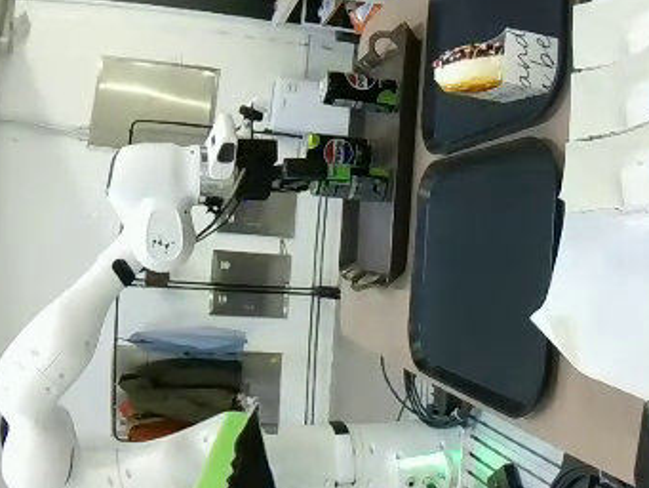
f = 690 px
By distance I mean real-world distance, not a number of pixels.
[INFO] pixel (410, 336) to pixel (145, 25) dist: 3.1 metres
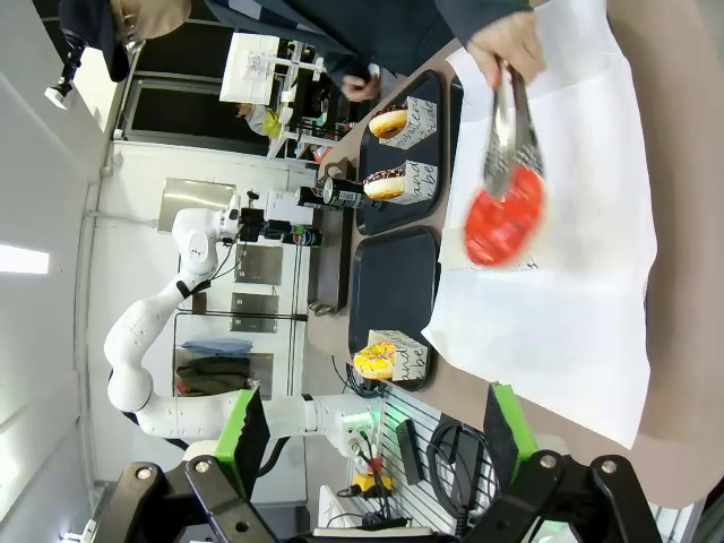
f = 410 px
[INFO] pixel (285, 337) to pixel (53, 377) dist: 2.0 metres
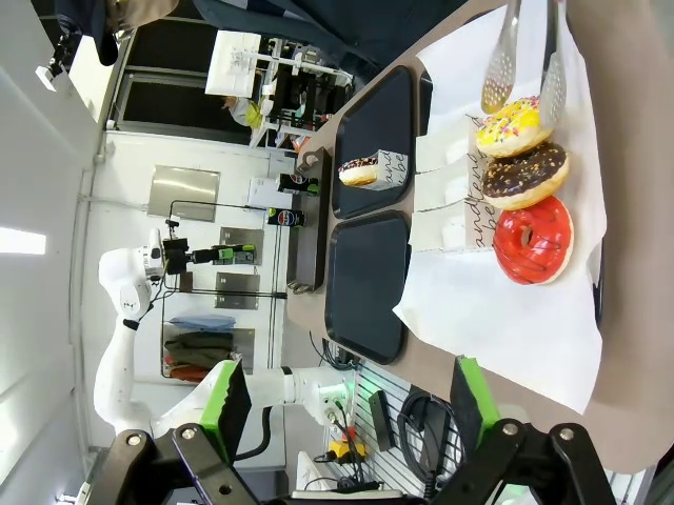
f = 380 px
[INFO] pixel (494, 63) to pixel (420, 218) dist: 0.2 metres
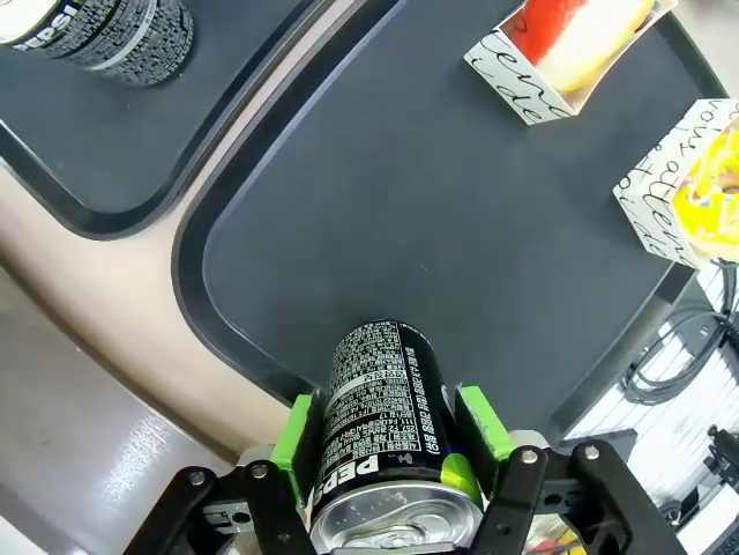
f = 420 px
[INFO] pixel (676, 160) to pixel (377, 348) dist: 0.2 metres
